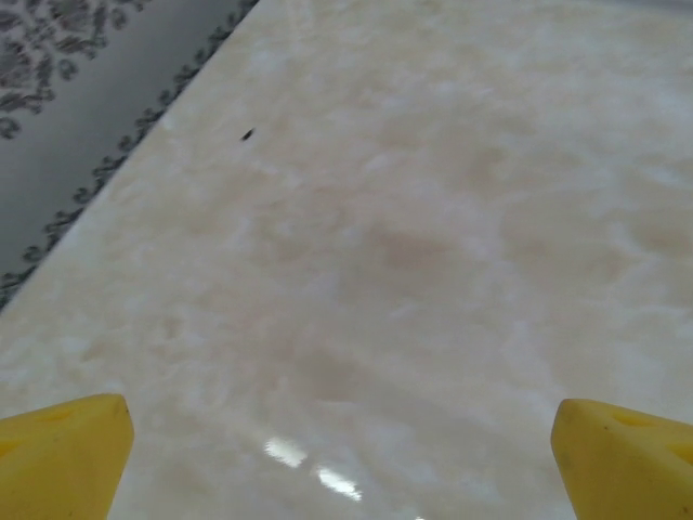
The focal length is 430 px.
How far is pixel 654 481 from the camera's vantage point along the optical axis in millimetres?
66

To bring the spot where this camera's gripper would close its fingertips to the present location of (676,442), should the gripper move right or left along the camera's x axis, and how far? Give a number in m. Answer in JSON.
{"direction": "right", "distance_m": 0.056}

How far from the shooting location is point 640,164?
268mm

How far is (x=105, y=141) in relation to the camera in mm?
343

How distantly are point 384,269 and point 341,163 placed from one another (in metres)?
0.085

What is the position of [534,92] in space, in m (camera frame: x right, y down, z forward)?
(0.140, -0.123, 0.303)

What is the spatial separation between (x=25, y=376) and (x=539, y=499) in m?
0.286

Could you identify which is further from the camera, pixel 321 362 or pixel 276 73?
pixel 276 73

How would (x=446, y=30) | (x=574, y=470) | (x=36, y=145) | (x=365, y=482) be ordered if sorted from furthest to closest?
(x=446, y=30)
(x=36, y=145)
(x=365, y=482)
(x=574, y=470)

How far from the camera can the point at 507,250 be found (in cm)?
25.2

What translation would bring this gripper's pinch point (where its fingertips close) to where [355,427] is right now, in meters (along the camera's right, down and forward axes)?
(0.007, 0.050, 0.124)

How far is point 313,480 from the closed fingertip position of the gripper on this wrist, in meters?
0.137

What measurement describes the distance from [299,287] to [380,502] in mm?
121

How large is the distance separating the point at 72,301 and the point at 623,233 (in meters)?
0.339

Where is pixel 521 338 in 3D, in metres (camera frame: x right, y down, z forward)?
(0.098, 0.040, 0.229)

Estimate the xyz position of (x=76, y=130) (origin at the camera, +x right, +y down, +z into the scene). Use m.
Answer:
(-0.199, -0.101, 0.319)

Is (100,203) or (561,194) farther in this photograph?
(100,203)

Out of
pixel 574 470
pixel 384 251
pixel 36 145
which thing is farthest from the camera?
pixel 36 145

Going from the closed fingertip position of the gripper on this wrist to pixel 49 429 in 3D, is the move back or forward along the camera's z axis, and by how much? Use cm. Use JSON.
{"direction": "back", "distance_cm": 2.0}

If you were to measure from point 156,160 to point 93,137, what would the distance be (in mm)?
68

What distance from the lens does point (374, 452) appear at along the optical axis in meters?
0.212

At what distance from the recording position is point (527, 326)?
231 mm

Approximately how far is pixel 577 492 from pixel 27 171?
35.9cm

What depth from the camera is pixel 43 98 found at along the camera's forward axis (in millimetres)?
292

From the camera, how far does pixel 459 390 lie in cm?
22.0

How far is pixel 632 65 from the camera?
30.5cm

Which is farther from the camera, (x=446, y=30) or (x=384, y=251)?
(x=446, y=30)
